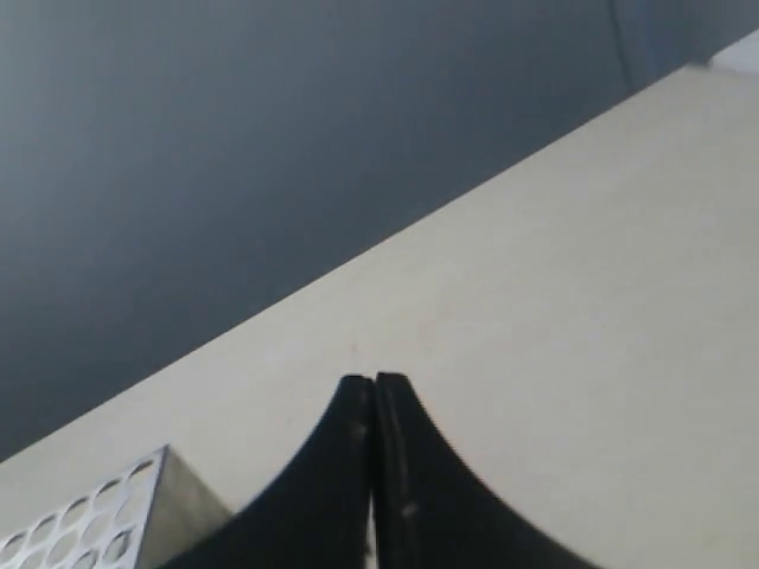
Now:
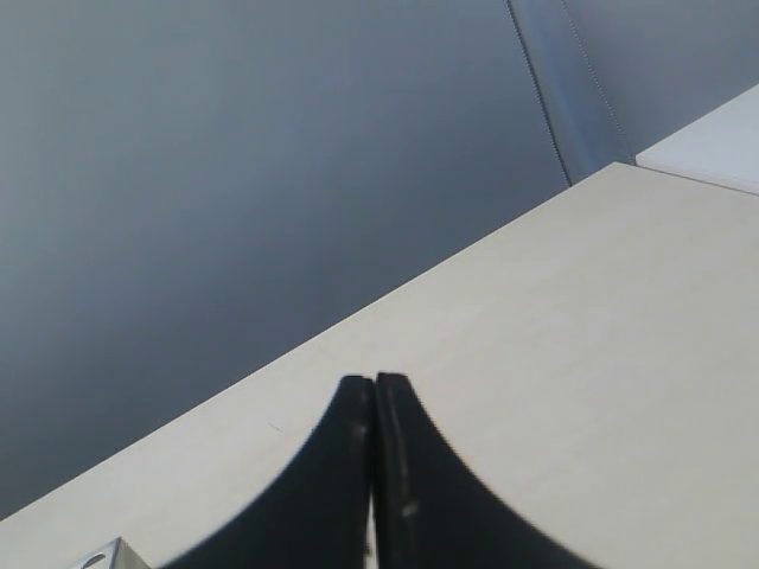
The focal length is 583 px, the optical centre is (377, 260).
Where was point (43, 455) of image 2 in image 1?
[99, 370]
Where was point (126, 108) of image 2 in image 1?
[159, 22]
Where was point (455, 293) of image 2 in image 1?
[501, 213]
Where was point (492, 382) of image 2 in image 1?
[539, 302]
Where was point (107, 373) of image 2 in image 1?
[154, 294]
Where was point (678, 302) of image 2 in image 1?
[749, 218]
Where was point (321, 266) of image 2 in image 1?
[361, 188]
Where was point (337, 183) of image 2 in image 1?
[377, 100]
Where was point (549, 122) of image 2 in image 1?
[608, 29]
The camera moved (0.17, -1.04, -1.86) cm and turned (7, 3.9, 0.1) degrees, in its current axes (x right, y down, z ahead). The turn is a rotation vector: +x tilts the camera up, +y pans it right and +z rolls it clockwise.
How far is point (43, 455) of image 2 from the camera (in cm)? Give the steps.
Same point in image 1: (99, 370)
Lens distortion: small
Without the rotation = (99, 370) rotated by (-7, -3.9, -0.1) degrees = (39, 452)
Shift in x = 39 - 43 = -4 px, too small to triangulate
Depth by eye ≈ 100.8 cm
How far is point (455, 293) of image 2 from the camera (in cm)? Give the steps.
Same point in image 1: (501, 213)
Lens distortion: small
Without the rotation = (501, 213) rotated by (-7, -3.9, -0.1) degrees = (460, 284)
Shift in y = 284 - 293 = -9 px, too small to triangulate
Depth by eye ≈ 62.1 cm
